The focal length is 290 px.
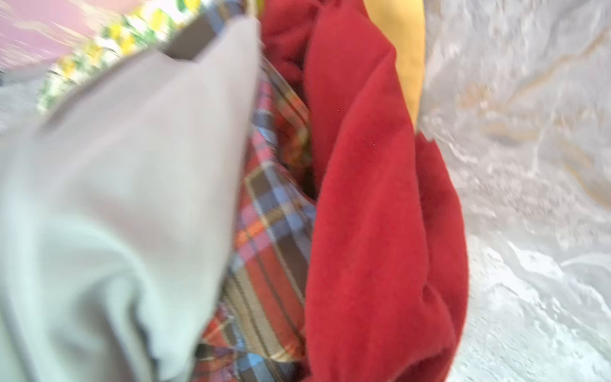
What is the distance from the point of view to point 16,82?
1.624ft

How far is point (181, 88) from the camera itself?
0.16 meters

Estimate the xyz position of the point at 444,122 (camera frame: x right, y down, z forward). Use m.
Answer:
(0.100, -0.046, 0.201)

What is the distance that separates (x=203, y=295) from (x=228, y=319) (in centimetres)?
2.6

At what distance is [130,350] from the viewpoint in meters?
0.15

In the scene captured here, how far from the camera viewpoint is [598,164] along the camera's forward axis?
155 mm

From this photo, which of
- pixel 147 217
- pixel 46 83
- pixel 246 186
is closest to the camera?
pixel 147 217

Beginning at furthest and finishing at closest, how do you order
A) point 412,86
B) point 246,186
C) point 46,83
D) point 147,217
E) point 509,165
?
point 46,83 → point 412,86 → point 509,165 → point 246,186 → point 147,217

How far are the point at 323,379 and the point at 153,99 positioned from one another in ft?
0.47

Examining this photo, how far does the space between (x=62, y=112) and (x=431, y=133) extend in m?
0.21

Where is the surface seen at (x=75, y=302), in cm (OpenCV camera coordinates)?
(-8.9, 4.2, 12.6)

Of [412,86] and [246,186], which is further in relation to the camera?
[412,86]

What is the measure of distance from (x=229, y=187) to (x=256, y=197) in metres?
0.01

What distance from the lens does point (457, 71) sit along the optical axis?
0.675ft

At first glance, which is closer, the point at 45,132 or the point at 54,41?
the point at 45,132

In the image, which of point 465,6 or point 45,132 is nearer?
point 45,132

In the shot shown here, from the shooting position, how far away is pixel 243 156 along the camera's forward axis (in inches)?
6.00

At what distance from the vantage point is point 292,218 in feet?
0.49

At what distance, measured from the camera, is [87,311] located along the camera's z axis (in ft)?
0.42

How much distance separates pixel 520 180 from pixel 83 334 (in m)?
0.24

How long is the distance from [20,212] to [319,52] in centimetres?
16.3

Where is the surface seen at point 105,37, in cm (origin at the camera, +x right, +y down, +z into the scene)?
(-23.2, -16.8, 39.0)

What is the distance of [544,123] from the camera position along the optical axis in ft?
0.57
